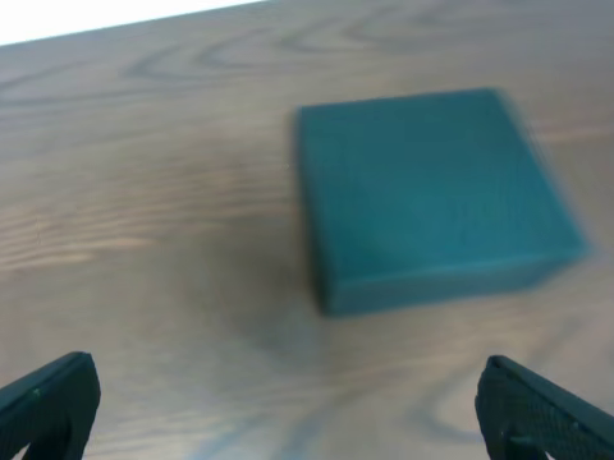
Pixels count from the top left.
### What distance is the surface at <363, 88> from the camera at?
About 20.2 inches.

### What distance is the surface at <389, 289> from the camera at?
About 12.6 inches.

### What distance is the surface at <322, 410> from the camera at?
About 13.4 inches.

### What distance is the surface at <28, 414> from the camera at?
About 2.7 inches.

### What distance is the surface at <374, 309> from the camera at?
About 14.4 inches.

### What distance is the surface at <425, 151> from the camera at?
About 14.2 inches.

